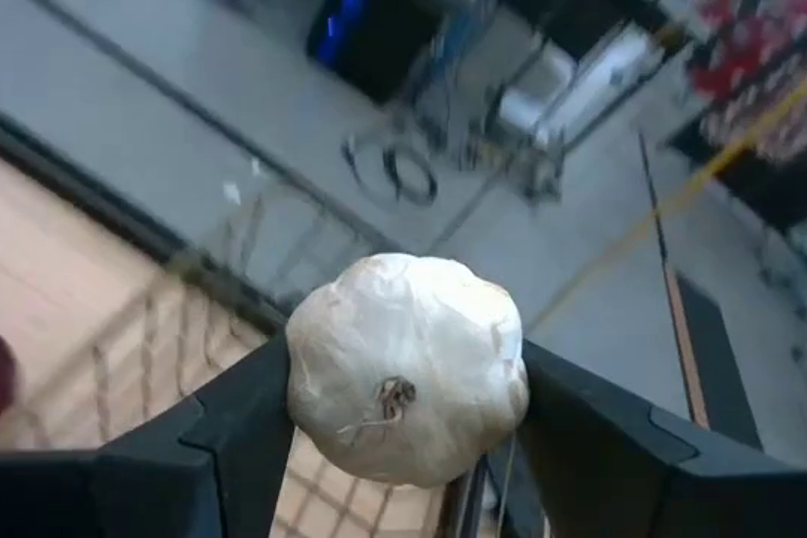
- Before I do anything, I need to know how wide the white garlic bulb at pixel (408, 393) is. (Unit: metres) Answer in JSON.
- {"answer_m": 0.042}
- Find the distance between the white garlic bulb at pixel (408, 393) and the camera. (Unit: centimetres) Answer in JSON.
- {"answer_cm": 8.5}
